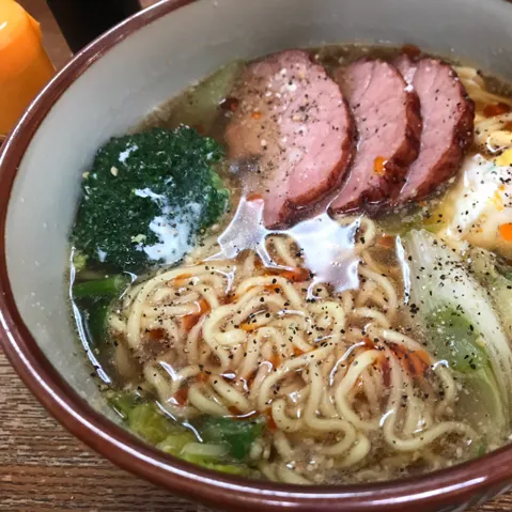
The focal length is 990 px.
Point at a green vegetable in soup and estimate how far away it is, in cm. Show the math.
Location: (465, 335)
Edge pixels: (416, 230), (508, 431)
Apparent span = sqrt((508 - 416)^2 + (431 - 230)^2) = 221 px
Actual span: about 6.1 cm
Distance = focal length * actual span / apparent span = 990 * 6.1 / 221 = 27.3 cm
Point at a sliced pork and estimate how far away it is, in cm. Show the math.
Location: (290, 134)
Edge pixels: (281, 52), (298, 217)
Apparent span = sqrt((298 - 281)^2 + (217 - 52)^2) = 166 px
Actual span: about 5.3 cm
Distance = focal length * actual span / apparent span = 990 * 5.3 / 166 = 31.6 cm
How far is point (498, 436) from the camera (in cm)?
25.9
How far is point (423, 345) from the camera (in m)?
0.277
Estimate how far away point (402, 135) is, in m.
0.309
